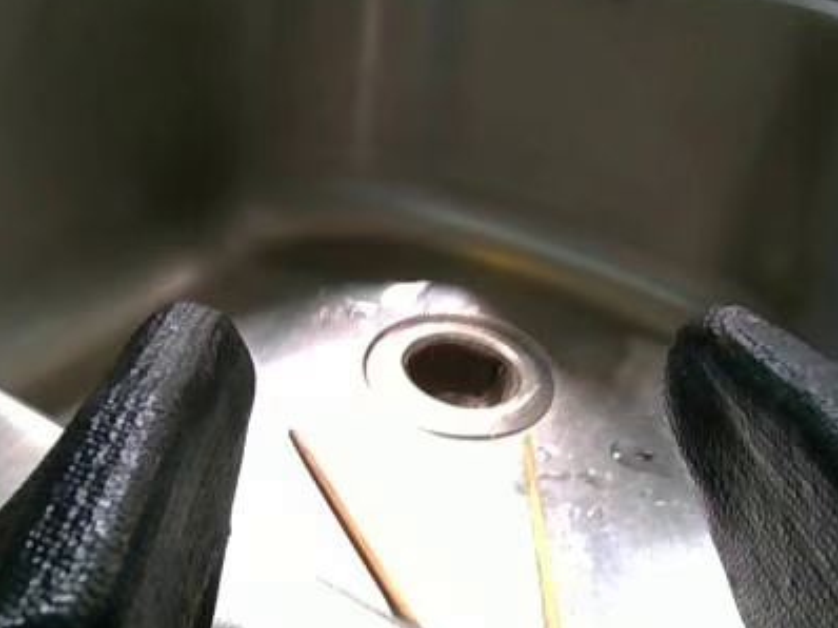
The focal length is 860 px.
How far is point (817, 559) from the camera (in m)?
0.071
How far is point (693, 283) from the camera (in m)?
0.493
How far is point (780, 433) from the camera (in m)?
0.077
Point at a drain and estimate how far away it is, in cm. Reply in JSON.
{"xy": [460, 371], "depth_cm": 47.8}
